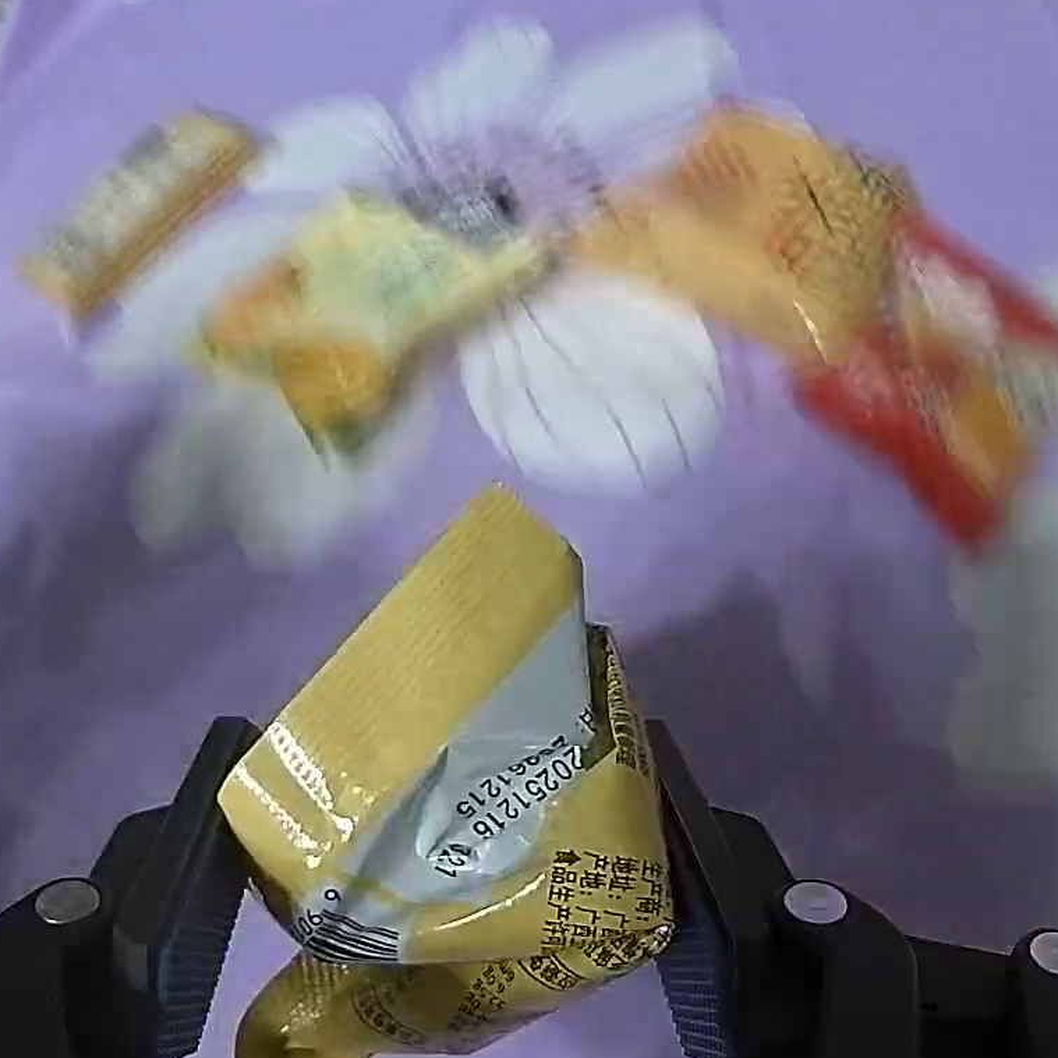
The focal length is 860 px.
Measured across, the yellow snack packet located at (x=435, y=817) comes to 4.6cm.
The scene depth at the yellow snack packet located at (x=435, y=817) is 8.3cm.
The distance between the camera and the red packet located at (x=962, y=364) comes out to 17.8cm.
